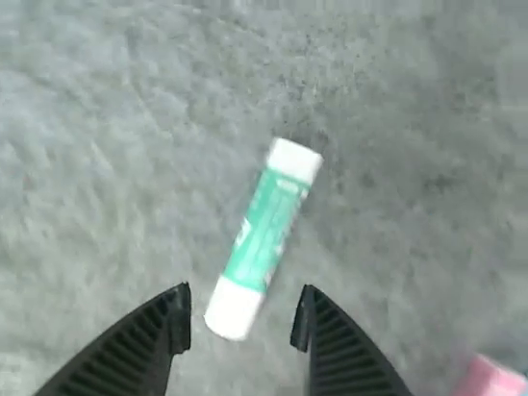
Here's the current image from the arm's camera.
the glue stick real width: 2.1 centimeters
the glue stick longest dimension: 9.2 centimeters
